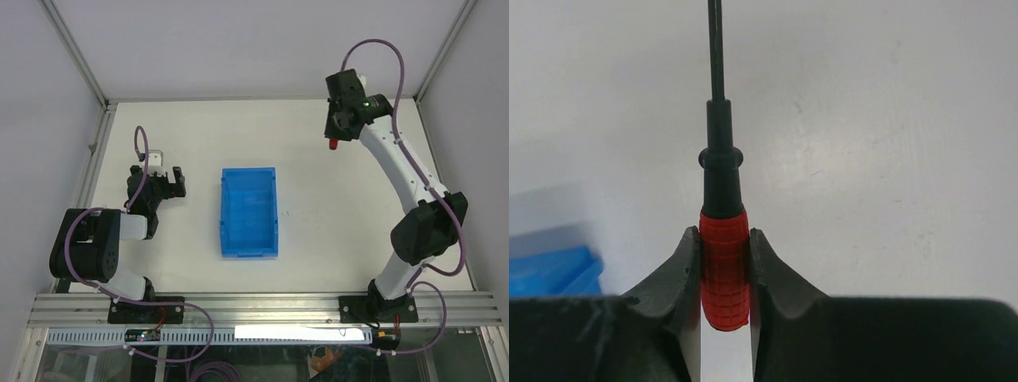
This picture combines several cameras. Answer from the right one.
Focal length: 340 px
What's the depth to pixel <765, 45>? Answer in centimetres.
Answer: The camera is 33.4 centimetres from pixel <765, 45>.
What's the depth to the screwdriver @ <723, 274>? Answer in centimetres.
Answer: The camera is 13.0 centimetres from the screwdriver @ <723, 274>.
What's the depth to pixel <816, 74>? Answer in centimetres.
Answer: The camera is 34.2 centimetres from pixel <816, 74>.
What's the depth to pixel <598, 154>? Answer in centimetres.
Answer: The camera is 34.2 centimetres from pixel <598, 154>.
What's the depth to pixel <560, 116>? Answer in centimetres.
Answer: The camera is 33.3 centimetres from pixel <560, 116>.
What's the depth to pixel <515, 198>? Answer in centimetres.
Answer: The camera is 34.3 centimetres from pixel <515, 198>.
